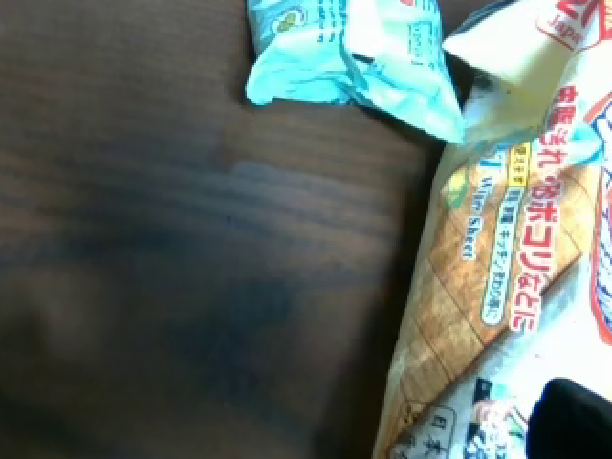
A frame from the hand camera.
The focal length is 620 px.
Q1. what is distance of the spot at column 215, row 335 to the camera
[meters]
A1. About 0.190 meters.

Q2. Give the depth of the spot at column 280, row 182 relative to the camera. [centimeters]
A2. About 21.5 centimeters.

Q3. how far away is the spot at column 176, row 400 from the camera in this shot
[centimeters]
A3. About 18.0 centimeters.

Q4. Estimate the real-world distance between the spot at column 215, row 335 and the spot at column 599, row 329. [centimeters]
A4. About 10.6 centimeters.

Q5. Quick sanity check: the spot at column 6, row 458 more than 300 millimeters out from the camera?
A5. No.

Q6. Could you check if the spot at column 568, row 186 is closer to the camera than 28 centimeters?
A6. Yes.

